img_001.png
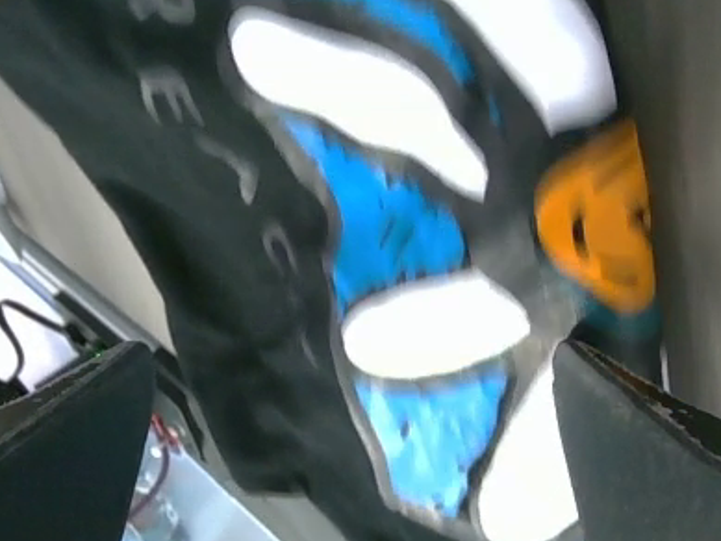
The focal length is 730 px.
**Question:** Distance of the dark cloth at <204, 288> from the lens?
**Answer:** 287 mm

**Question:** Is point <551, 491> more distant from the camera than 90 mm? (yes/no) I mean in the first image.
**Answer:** Yes

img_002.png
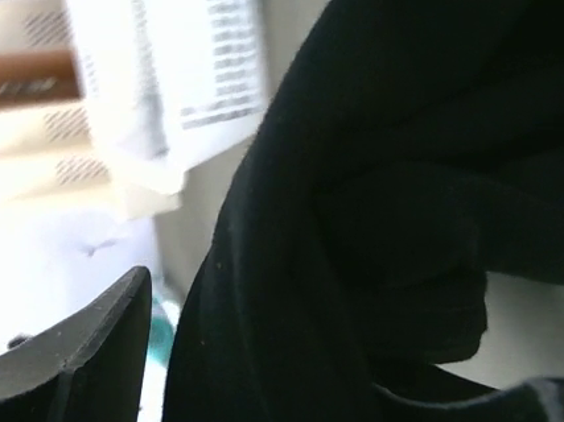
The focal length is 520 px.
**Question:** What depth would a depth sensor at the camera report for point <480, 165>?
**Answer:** 177 mm

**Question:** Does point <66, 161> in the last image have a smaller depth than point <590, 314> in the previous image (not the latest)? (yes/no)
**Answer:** No

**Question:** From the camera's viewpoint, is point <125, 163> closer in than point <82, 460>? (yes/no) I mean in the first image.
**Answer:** No

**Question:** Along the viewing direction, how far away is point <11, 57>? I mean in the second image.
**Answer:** 613 mm

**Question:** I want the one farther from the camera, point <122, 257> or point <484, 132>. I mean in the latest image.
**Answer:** Point <122, 257>

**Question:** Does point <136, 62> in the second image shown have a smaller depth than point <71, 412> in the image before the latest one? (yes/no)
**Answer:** No

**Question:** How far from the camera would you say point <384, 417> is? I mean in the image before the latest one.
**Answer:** 205 mm

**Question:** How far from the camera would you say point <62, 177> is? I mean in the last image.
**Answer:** 850 mm

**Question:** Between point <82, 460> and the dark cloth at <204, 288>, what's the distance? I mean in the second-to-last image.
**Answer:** 178 mm

